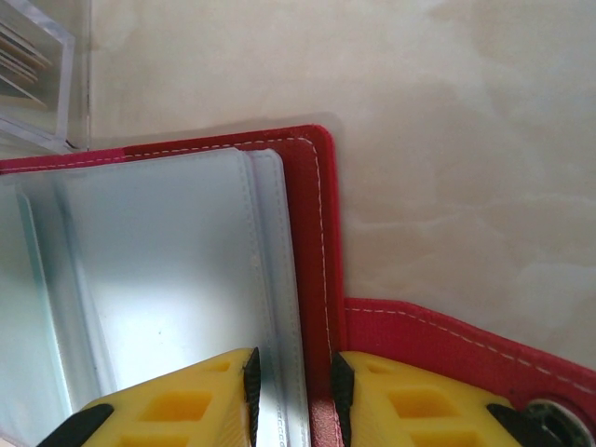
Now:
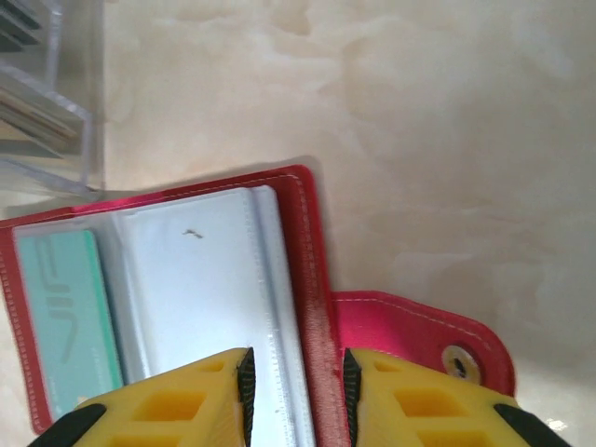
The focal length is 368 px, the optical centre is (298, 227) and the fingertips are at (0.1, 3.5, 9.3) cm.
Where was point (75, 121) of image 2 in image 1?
[52, 46]
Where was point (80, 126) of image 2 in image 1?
[58, 53]
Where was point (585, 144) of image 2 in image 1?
out of view
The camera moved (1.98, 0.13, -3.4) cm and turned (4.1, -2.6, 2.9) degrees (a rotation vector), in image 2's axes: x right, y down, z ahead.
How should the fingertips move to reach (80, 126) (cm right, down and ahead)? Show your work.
Match in image 1: (58, 53)
Lens distortion: small
Corrected for the turn = (58, 53) rotated by (-4.1, 2.6, -2.9) degrees = (80, 100)
Disparity in y = 100 − 126 = -26 px
Pixels from centre = 100 − 227 = -127 px
Depth = (focal length × move down − pixels from centre × move ahead) ÷ disparity = (368 × 0.13 − (-127) × (-3.4)) ÷ (-26) = (47.84 − 431.8) ÷ (-26) = -383.96 ÷ (-26) = 14.8 cm
Right of the camera = (x − centre x) × depth ÷ focal length = (80 − 298) × 14.8 ÷ 368 = -8.8 cm
Down from the camera = (y − centre y) × depth ÷ focal length = (126 − 227) × 14.8 ÷ 368 = -4.1 cm
Offset = (right, down, depth) − fingertips = (-8.8, -4.1, 14.8) − (0.1, 3.5, 9.3) = (-8.9, -7.6, 5.5) cm
Would the fingertips close on that exact spot? no
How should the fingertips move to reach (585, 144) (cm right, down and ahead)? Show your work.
Match in image 1: out of view, so can't triangulate
Depth ≈ 8.8 cm
Right of the camera = (x − centre x) × depth ÷ focal length = (585 − 298) × 8.8 ÷ 368 = 6.9 cm
Down from the camera = (y − centre y) × depth ÷ focal length = (144 − 227) × 8.8 ÷ 368 = -2.0 cm
Offset = (right, down, depth) − fingertips = (6.9, -2.0, 8.8) − (0.1, 3.5, 9.3) = (6.8, -5.5, -0.5) cm
Would the fingertips close on that exact spot? no
